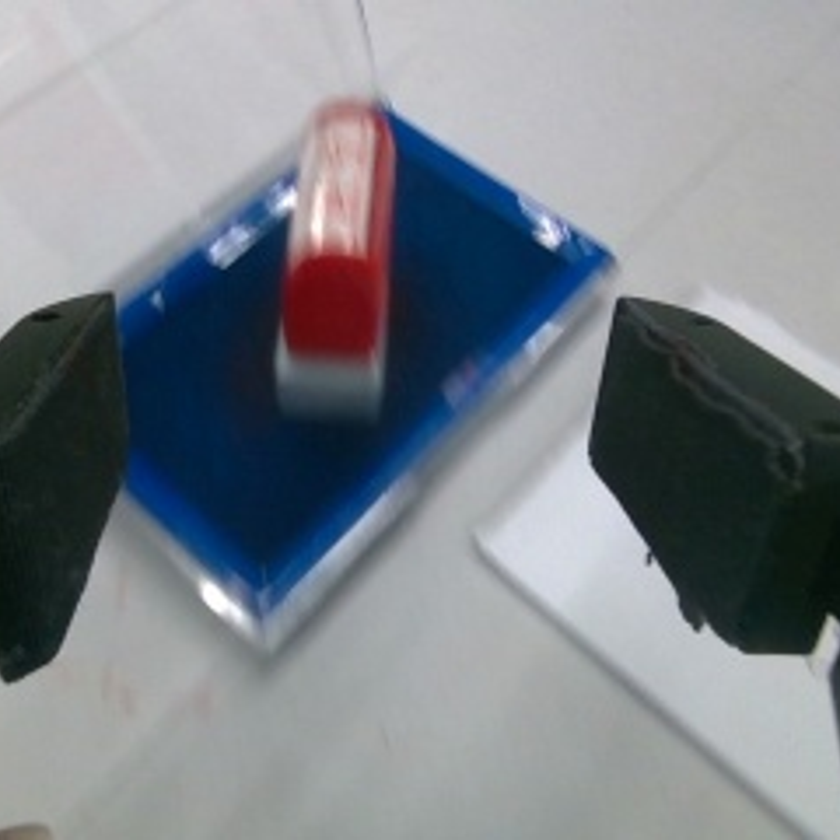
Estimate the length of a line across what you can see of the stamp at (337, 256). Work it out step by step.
Actual span ≈ 2.1 cm
Edge pixels: (287, 253), (388, 261)
Span in the image = √((388 - 287)² + (261 - 253)²) = 101 px
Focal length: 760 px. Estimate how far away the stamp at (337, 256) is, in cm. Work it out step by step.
Distance = focal length × actual span / span in the image = 760 × 2.1 / 101 = 15.8 cm
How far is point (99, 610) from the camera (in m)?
0.17
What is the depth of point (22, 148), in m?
0.24
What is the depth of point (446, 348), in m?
0.19
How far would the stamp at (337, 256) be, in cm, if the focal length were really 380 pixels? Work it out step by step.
Distance = focal length × actual span / span in the image = 380 × 2.1 / 101 = 7.9 cm
